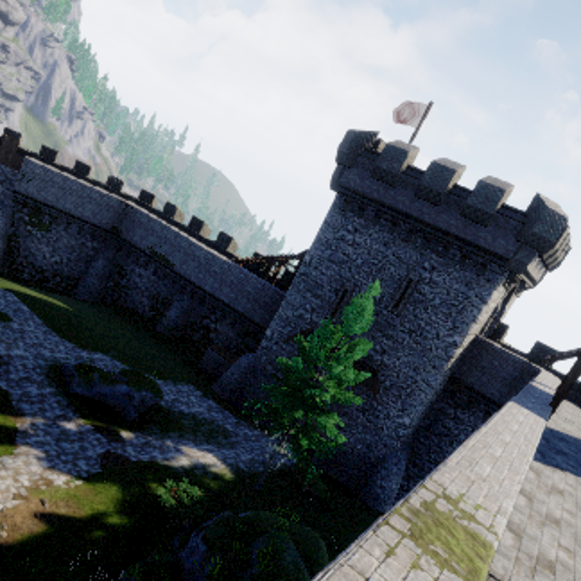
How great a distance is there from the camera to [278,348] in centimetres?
3426

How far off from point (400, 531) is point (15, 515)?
15.8 metres

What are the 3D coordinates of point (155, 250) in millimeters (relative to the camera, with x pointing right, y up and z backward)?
(-10243, 2950, -42514)

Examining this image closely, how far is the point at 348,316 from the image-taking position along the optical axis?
2396 centimetres

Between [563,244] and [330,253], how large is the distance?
12108mm

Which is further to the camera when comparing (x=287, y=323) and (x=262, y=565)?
(x=287, y=323)

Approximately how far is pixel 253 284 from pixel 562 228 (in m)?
18.1

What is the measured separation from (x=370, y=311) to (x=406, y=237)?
885 centimetres

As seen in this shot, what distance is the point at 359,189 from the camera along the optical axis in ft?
106

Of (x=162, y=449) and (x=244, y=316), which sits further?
(x=244, y=316)

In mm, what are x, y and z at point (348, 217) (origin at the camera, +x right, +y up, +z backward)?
(3019, 3869, -33098)

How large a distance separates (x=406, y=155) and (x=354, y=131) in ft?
10.6

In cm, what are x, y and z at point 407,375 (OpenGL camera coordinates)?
(602, -459, -3103)

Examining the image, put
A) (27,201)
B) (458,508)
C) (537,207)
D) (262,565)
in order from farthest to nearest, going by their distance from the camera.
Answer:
(27,201)
(537,207)
(262,565)
(458,508)

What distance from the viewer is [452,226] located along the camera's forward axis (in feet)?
99.4

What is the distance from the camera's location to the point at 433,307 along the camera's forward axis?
1213 inches

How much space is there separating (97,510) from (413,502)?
16235 mm

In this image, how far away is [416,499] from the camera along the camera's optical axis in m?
6.15

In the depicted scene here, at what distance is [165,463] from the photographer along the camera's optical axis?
23731mm

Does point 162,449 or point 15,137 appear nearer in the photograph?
point 162,449

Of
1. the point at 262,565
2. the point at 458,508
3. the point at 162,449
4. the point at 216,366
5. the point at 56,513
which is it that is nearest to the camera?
the point at 458,508

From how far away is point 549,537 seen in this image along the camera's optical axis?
10.3 meters

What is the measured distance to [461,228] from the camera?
3011cm
